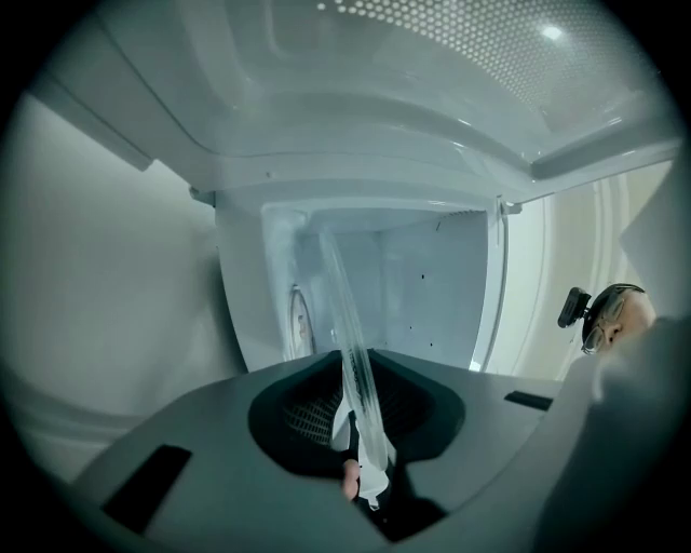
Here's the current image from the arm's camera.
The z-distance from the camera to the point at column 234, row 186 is 7.5 cm.
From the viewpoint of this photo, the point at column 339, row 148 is 7.1 cm away.
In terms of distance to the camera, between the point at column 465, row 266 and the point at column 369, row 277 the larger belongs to the point at column 369, row 277.
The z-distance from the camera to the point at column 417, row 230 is 21.3 cm.
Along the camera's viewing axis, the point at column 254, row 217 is 8.5 cm out.
